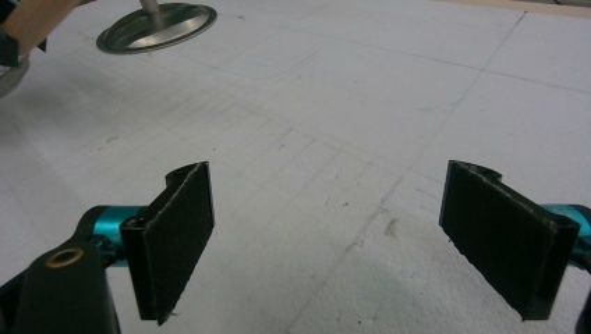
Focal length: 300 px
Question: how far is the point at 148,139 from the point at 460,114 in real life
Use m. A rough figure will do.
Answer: A string stretched from the point at 460,114 to the point at 148,139 would measure 0.21 m.

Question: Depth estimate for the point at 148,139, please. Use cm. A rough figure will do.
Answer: Measured from the camera, the point at 148,139 is 21 cm away.

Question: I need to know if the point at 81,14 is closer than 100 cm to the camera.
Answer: Yes.

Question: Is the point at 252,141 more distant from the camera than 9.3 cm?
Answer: Yes.

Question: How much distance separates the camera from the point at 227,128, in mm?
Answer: The point at 227,128 has a depth from the camera of 211 mm.

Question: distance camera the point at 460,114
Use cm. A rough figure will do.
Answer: From the viewpoint of this photo, the point at 460,114 is 19 cm away.

